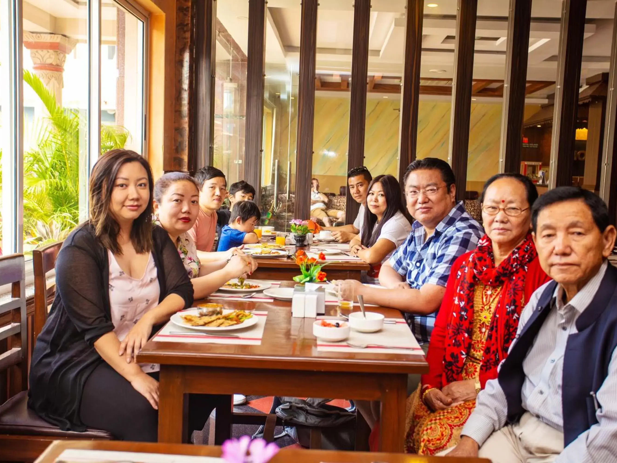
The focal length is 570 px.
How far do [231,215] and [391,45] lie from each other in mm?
3325

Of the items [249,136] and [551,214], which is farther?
[249,136]

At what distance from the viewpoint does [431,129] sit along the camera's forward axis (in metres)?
6.20

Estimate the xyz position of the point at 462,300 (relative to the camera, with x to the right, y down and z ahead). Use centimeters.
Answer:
(58, 26, 211)

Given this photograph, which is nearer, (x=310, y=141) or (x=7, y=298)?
(x=7, y=298)

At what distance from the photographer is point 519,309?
78.4 inches

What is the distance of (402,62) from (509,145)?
1418mm

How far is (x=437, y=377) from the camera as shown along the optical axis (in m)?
2.12

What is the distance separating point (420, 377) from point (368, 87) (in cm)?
426

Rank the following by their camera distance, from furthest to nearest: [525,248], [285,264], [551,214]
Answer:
[285,264]
[525,248]
[551,214]

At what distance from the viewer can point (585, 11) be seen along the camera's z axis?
5775mm

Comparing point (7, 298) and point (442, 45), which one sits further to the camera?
point (442, 45)

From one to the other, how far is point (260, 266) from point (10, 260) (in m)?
1.66

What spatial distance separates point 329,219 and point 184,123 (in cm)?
230

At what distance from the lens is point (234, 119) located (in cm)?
613

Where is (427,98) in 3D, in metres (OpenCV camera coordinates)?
(1.27, -1.41, 6.02)

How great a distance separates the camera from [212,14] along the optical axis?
5852 millimetres

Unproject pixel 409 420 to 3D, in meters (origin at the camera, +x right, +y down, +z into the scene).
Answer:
(0.37, 0.69, 2.07)

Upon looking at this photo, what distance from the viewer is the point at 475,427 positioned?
5.32 ft

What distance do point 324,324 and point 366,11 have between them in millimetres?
4753

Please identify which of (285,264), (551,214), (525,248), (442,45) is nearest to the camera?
(551,214)

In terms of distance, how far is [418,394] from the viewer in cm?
211

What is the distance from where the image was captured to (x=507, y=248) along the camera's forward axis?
6.93 ft
